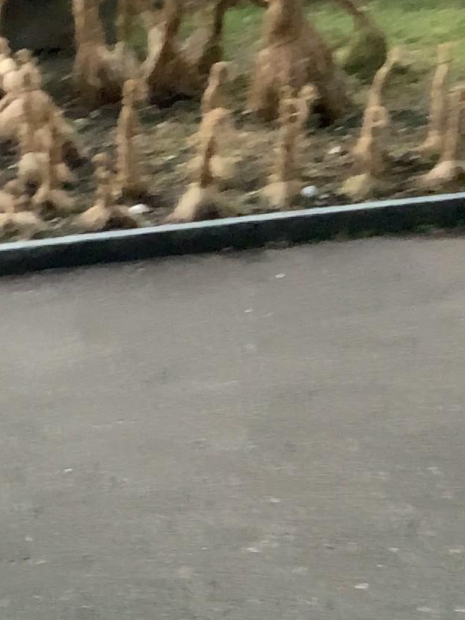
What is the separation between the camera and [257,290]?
3774 mm

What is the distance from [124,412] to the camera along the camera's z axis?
3.04m

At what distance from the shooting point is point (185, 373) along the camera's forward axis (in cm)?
324

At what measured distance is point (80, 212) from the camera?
424 cm

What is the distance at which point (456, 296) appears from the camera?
147 inches

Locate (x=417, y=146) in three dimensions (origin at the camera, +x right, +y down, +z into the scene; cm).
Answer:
(76, -67, 482)

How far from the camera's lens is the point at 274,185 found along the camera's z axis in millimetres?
4537

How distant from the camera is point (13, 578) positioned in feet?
7.87

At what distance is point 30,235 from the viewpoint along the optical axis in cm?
403

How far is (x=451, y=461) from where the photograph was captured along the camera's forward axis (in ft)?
9.34
